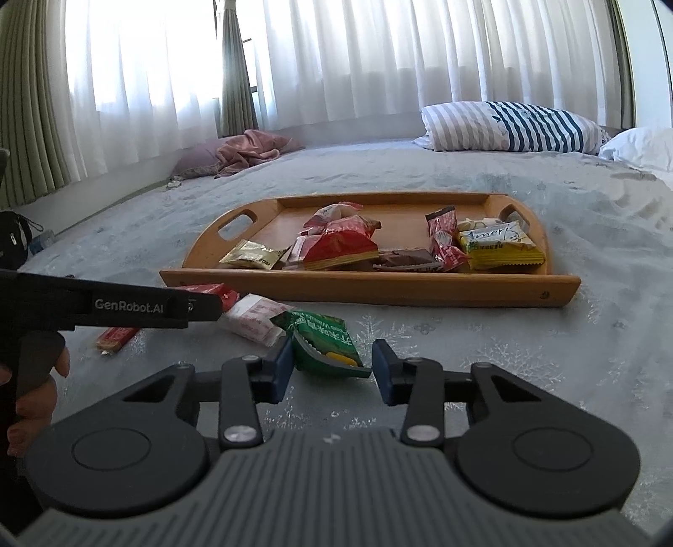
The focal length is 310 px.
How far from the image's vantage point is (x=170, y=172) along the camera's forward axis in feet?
4.312

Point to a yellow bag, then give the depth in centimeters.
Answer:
(501, 248), 22.8 centimeters

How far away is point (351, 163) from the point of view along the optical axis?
0.907 meters

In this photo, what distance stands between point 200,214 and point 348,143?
1.259 metres

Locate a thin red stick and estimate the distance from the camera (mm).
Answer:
(116, 337), 212 mm

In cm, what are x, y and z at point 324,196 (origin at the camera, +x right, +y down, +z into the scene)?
(-1.3, -10.6, 45.8)

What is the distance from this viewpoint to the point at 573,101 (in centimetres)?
112.3

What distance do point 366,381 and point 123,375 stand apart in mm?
170

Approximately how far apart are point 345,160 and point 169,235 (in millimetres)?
665

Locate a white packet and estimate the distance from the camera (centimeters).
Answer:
(255, 322), 18.2 centimeters

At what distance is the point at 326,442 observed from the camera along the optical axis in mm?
54

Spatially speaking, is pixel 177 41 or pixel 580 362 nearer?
pixel 580 362

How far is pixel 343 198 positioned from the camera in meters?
0.453

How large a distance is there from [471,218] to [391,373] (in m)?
0.319

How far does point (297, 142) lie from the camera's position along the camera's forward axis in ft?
5.421

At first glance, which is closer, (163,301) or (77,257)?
(163,301)

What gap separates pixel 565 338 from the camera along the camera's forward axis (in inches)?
6.26

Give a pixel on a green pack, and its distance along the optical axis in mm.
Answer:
(326,343), 143 mm

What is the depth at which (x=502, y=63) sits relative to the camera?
1.191 metres

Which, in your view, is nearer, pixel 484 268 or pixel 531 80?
pixel 484 268

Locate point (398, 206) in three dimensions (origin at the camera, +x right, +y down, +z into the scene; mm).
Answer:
(91, -85, 424)
